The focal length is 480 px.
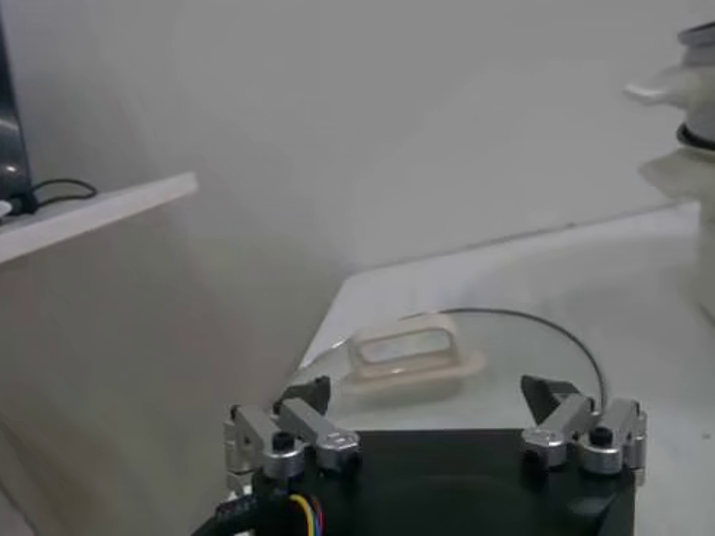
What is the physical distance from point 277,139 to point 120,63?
0.750 ft

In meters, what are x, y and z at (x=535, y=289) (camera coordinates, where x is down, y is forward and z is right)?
(0.023, 0.505, 0.194)

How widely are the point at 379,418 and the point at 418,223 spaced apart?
359 millimetres

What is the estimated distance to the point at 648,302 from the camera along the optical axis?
415 mm

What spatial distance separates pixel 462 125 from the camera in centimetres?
61.8

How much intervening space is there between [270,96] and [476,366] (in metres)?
0.466

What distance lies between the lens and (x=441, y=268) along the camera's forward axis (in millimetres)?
637

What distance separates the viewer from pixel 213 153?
2.268ft

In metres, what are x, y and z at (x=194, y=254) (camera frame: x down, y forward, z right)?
(-0.021, 0.753, -0.246)

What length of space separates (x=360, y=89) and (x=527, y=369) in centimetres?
42.0

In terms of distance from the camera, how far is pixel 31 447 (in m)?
0.956

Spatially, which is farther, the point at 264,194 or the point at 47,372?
the point at 47,372

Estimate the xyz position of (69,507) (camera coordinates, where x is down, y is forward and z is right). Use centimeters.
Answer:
(48.0, 100.4, -57.5)

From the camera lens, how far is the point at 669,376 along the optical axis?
32.2 cm

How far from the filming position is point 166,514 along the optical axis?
97.5cm

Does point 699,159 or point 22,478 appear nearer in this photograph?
point 699,159

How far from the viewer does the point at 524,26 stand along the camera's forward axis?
56.1 centimetres

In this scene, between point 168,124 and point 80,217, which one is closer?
point 80,217

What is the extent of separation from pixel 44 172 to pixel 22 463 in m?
0.593

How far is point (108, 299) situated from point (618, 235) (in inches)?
30.23

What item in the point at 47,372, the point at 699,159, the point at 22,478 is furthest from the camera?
the point at 22,478

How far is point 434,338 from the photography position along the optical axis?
383mm

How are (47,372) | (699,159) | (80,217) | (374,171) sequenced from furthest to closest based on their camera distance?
(47,372) → (374,171) → (80,217) → (699,159)
